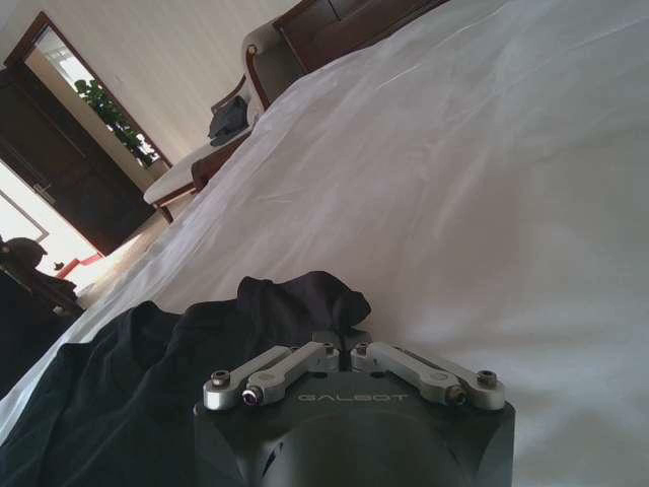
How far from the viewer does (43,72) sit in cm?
419.4

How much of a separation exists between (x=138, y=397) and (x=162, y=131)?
4.288 metres

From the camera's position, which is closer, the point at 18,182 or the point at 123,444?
the point at 123,444

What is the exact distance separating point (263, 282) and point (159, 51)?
390.4 centimetres

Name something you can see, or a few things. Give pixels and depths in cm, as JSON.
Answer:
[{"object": "shirt", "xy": [304, 299], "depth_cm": 27.8}]

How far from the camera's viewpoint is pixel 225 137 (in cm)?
313.0

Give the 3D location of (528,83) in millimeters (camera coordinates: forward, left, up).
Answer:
(354, -187, 147)

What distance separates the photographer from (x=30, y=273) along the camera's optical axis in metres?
2.939

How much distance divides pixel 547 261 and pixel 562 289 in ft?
0.068

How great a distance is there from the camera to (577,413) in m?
0.152

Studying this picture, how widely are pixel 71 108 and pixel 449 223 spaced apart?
530.8cm

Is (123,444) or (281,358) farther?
(123,444)

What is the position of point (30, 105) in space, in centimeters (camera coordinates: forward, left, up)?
(415.5, 306.5, 150.3)

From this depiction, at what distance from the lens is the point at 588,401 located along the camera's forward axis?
15.3 cm

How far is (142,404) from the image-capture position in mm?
282

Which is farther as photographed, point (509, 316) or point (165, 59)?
point (165, 59)

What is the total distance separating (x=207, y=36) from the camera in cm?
329.7

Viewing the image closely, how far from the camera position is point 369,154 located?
0.453 metres
